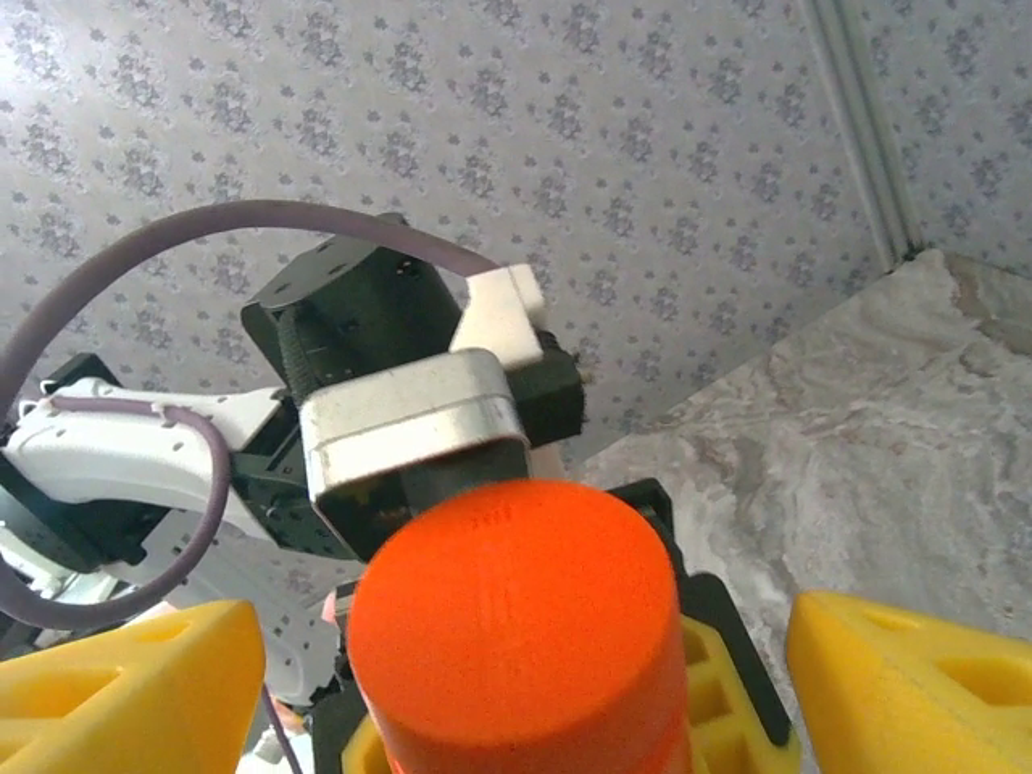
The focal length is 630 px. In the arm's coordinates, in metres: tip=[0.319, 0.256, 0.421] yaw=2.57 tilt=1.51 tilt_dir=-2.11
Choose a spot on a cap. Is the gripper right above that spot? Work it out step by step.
Cap: pixel (508, 557)
Going straight down, the gripper lands at: (525, 626)
Error right in the picture ≈ 0.002 m
Error up in the picture ≈ 0.007 m
Picture right, in the arm's axes = (cos(yaw), sin(yaw)) = (cos(2.57), sin(2.57)) = (-0.841, 0.541)
Picture up, in the arm's axes = (-sin(yaw), cos(yaw)) = (-0.541, -0.841)
Move = error right × picture right + error up × picture up = 0.002 × (-0.841, 0.541) + 0.007 × (-0.541, -0.841) = (-0.005, -0.005) m
Goal = tip + move = (0.319, 0.256) + (-0.005, -0.005) = (0.314, 0.251) m
Length of the move = √((-0.005)² + (-0.005)²) = 0.007 m
Lined up (within 0.02 m)? 0.007 < 0.02, so yes
